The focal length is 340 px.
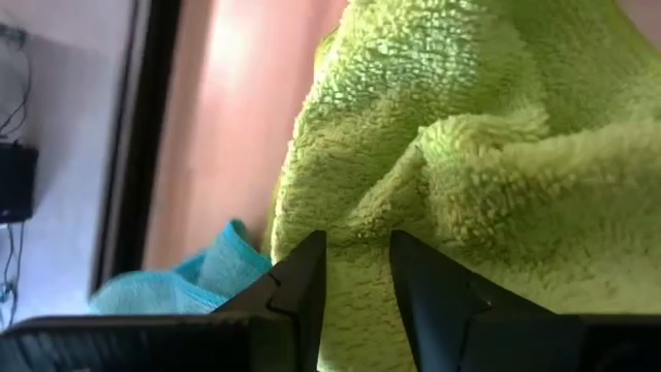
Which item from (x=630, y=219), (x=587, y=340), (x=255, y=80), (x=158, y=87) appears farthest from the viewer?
(x=158, y=87)

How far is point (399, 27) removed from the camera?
0.325 feet

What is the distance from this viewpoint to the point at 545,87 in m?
0.099

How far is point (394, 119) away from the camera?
4.13 inches

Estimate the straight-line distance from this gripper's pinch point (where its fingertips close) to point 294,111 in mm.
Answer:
75

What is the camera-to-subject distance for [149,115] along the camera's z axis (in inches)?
7.89

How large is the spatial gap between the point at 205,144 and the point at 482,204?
0.146 m

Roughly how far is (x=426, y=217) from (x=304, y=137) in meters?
0.046

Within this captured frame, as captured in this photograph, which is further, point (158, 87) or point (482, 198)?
point (158, 87)

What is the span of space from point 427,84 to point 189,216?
147 mm

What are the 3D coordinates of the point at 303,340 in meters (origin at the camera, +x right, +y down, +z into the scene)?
(-0.006, 0.028, 0.062)

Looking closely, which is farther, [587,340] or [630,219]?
[630,219]

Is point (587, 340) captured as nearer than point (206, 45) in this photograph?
Yes

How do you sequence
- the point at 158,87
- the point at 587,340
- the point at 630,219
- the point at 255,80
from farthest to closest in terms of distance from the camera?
the point at 158,87
the point at 255,80
the point at 630,219
the point at 587,340

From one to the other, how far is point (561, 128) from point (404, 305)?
2.71 inches

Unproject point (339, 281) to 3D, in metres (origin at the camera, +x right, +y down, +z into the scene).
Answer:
(0.002, 0.029, 0.105)

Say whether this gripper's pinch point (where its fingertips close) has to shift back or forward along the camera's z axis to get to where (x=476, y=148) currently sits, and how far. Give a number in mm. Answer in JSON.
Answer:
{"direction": "back", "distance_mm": 18}

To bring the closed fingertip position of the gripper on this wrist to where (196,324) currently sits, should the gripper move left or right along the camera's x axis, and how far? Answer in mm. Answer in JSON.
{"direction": "left", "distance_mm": 24}

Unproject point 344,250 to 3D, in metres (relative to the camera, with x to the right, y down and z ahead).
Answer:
(0.004, 0.020, 0.107)

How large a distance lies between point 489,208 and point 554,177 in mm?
18

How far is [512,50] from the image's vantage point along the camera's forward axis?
99 mm

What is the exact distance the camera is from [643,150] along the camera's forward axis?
82 mm

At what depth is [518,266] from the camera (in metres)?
0.097

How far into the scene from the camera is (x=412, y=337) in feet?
0.281

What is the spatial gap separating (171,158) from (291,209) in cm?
12.2

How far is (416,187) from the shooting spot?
3.98 inches

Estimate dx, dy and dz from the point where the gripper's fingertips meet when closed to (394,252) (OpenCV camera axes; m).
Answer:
(0.008, 0.000, -0.009)
